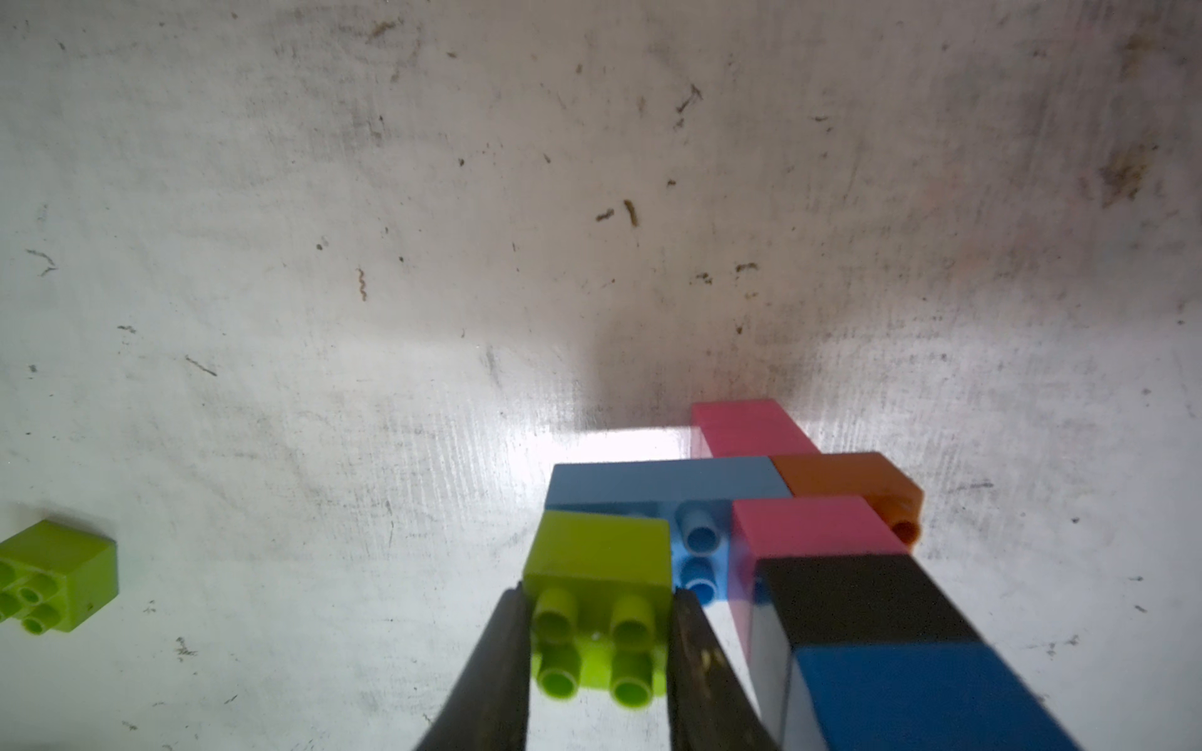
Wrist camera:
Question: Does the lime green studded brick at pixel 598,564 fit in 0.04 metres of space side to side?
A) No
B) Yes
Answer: B

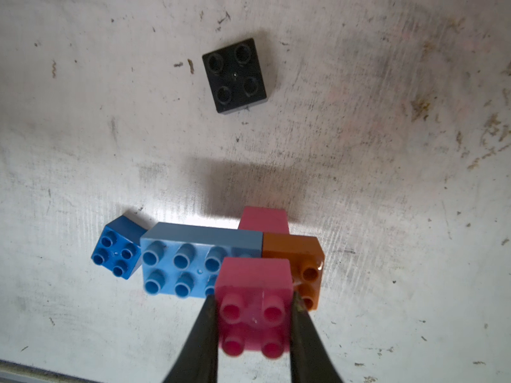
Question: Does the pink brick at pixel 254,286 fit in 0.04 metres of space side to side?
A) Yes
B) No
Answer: A

